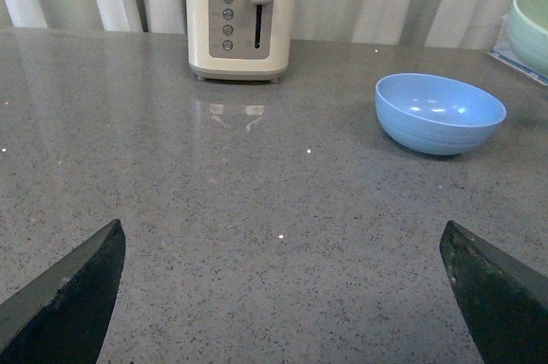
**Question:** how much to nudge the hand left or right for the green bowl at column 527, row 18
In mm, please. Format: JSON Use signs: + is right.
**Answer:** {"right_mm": 260}

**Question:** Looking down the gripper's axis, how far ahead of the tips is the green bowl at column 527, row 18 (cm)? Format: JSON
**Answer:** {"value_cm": 29.4}

